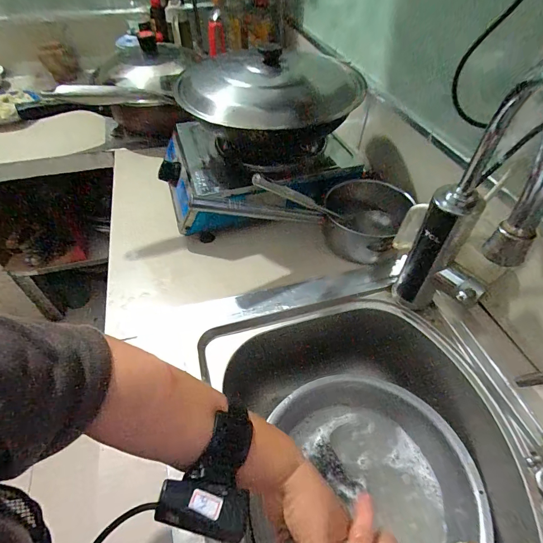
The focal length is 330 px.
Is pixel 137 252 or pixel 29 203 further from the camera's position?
pixel 29 203

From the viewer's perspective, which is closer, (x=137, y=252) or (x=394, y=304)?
(x=394, y=304)

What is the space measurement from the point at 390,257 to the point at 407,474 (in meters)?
0.35

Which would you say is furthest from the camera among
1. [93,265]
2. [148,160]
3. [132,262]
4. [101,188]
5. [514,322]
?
[93,265]

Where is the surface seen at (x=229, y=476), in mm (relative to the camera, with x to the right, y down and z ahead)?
(-35, 170, 276)

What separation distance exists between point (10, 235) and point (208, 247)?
812 mm

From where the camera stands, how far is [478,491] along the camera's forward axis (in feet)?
1.52

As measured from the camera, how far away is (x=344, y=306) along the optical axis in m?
0.56

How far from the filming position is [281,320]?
1.776 ft

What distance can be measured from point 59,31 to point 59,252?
0.70m

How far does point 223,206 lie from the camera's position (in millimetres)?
515

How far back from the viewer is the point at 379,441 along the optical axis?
0.56 m

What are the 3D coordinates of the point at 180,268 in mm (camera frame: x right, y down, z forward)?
(-166, -5, 607)

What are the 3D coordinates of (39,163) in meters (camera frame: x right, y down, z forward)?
(-0.617, -0.287, 0.886)

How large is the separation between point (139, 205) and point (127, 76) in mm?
346

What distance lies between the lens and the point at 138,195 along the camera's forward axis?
1001mm

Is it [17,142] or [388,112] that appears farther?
[17,142]

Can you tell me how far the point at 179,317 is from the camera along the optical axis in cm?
53.9

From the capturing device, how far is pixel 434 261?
0.46 m

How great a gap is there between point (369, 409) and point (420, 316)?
187 mm

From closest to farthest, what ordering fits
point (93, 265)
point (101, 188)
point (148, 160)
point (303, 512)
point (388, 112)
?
point (303, 512), point (388, 112), point (148, 160), point (101, 188), point (93, 265)

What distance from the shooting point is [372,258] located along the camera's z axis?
590 millimetres

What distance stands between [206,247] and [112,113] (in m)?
0.51
